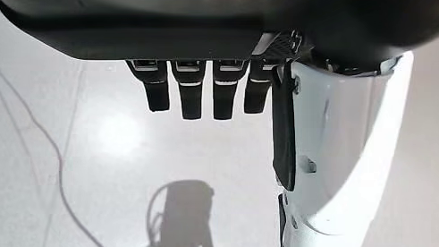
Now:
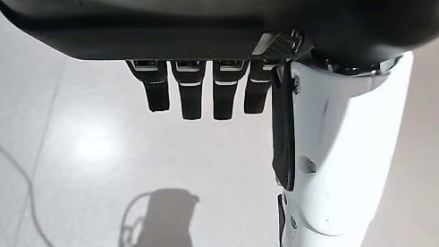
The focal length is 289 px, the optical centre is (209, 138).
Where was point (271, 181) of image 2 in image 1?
hidden
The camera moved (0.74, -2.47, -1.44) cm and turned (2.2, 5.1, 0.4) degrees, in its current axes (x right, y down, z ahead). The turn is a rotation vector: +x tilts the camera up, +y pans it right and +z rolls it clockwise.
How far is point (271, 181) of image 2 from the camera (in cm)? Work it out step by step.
Same point in image 1: hidden, so can't triangulate
Depth ~ 58.1 cm
